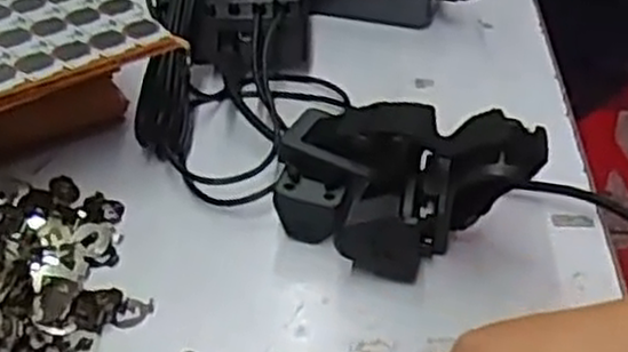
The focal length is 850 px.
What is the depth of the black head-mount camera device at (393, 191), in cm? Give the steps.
Endpoints: (279, 143), (547, 161)
True size ≈ 12.3 cm
Apparent size = sqrt((547 - 279)^2 + (161 - 143)^2) = 269 px
Distance from the camera = focal length * true size / apparent size = 850 * 12.3 / 269 = 38.9 cm
